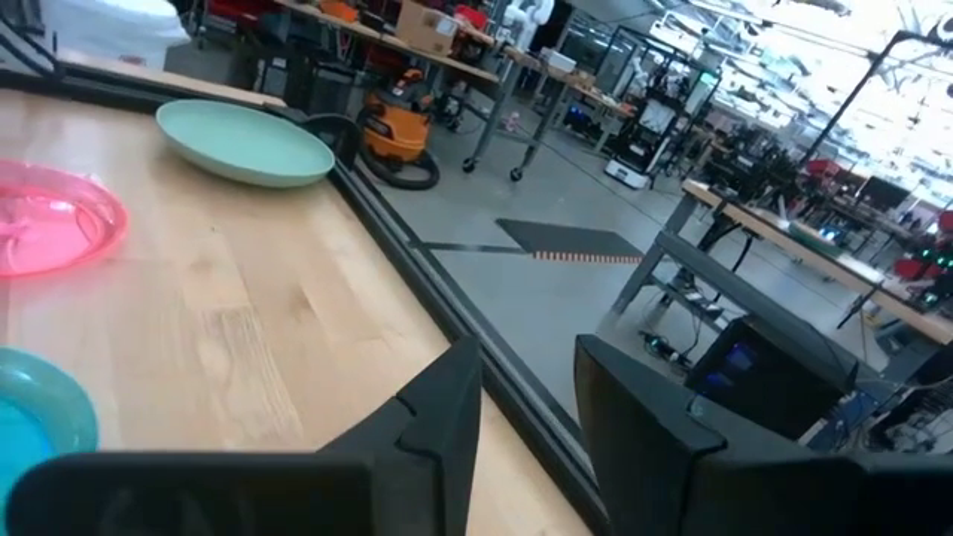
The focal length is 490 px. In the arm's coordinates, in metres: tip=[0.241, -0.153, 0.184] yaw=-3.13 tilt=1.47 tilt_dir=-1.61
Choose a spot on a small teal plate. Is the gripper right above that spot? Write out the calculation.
Small teal plate: pixel (48, 416)
Where the gripper would land: below the picture
Gap right in the picture: about -0.172 m
Gap up in the picture: about 0.100 m
Picture right, in the arm's axes = (cos(yaw), sin(yaw)) = (cos(-3.13), sin(-3.13)) = (-1.000, -0.012)
Picture up, in the arm's axes = (-sin(yaw), cos(yaw)) = (0.012, -1.000)
Move = gap right * picture right + gap up * picture up = -0.172 * (-1.000, -0.012) + 0.100 * (0.012, -1.000) = (0.173, -0.098) m
Target = tip + move = (0.241, -0.153) + (0.173, -0.098) = (0.414, -0.251) m
Length of the move = sqrt(0.173^2 + (-0.098)^2) = 0.199 m
Lined up (within 0.02 m)? 0.199 >= 0.02, so no
